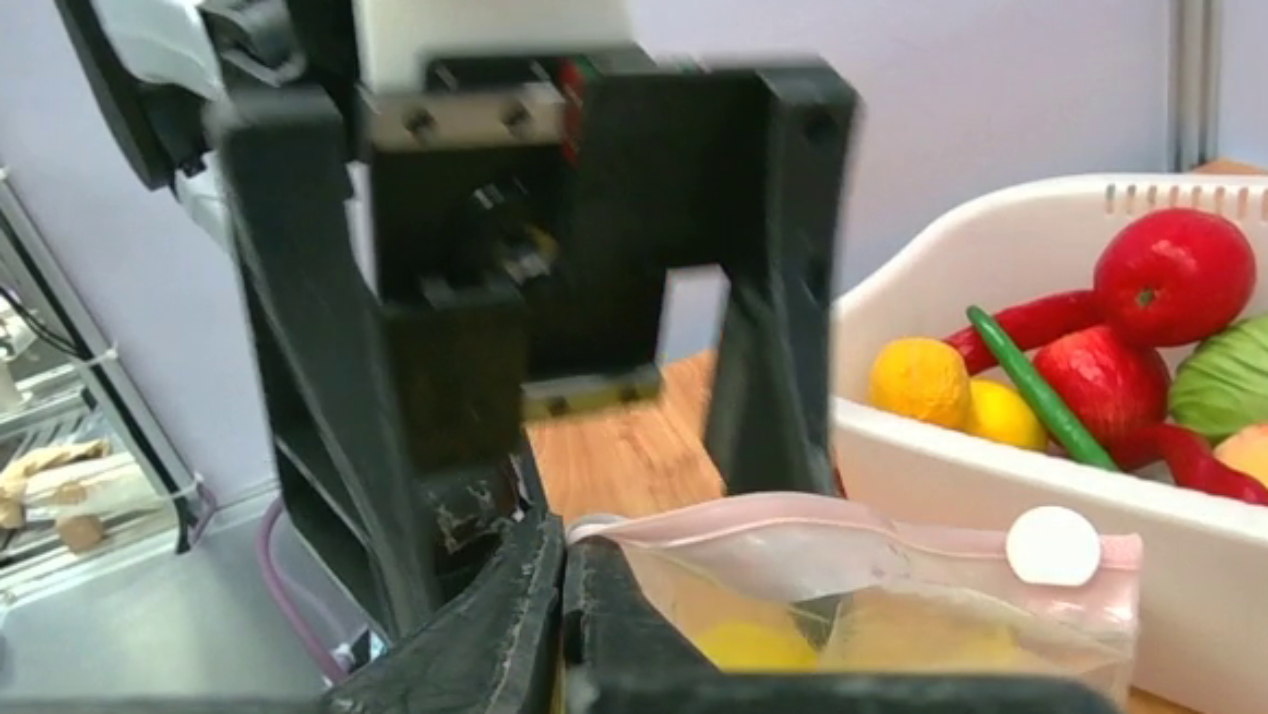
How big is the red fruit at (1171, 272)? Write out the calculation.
True span ≈ 7.3 cm
Opposite edges: (1144, 216), (1204, 337)
Apparent span = sqrt((1204 - 1144)^2 + (337 - 216)^2) = 135 px
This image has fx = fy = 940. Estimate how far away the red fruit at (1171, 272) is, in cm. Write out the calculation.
Depth = focal length * true span / apparent span = 940 * 7.3 / 135 = 50.8 cm
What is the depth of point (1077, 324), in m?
0.579
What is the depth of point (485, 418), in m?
0.227
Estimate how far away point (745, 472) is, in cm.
22.5
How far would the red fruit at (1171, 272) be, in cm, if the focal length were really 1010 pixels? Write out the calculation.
Depth = focal length * true span / apparent span = 1010 * 7.3 / 135 = 54.6 cm
